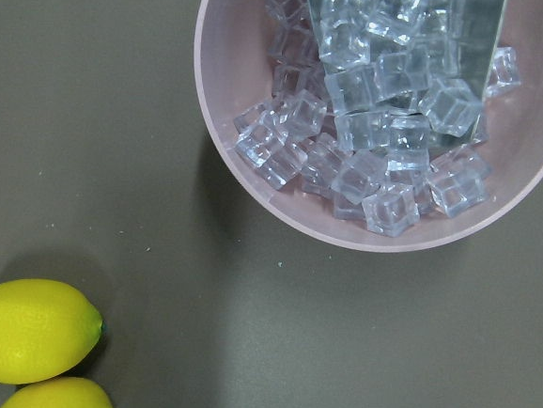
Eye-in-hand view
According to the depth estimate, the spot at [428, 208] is 26 centimeters from the camera.
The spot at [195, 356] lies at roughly 33 centimeters from the camera.
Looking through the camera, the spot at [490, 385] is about 33 centimeters away.
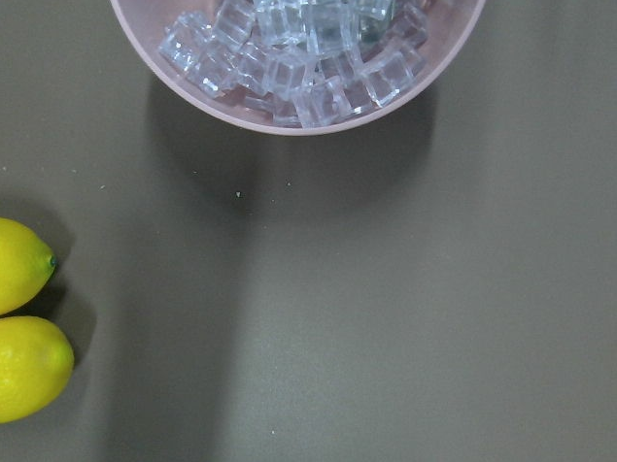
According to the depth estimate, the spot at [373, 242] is 33 centimeters from the camera.
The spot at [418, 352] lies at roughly 33 centimeters from the camera.
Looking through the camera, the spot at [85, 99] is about 33 centimeters away.
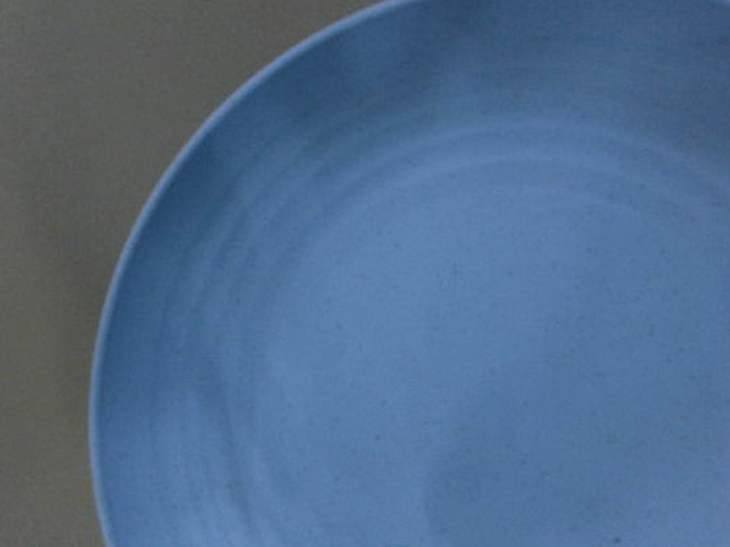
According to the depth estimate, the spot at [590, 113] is 16 centimeters from the camera.
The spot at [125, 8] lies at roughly 20 centimeters from the camera.
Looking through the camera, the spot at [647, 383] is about 17 centimeters away.
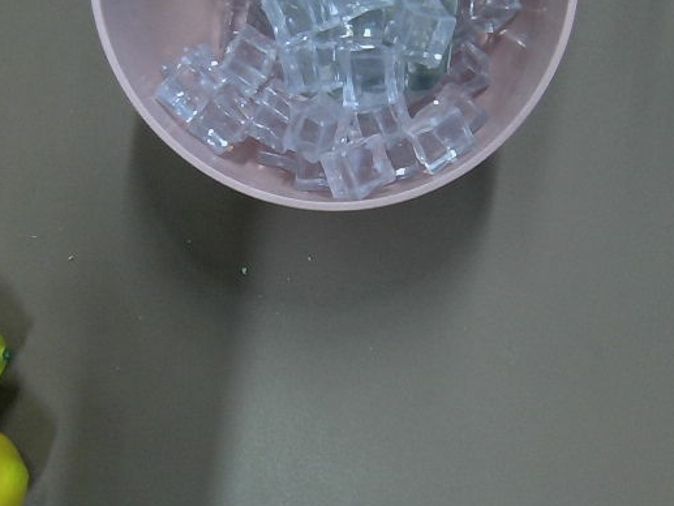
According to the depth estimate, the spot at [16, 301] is 34 centimeters from the camera.
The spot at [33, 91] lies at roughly 34 centimeters from the camera.
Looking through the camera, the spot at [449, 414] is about 34 centimeters away.
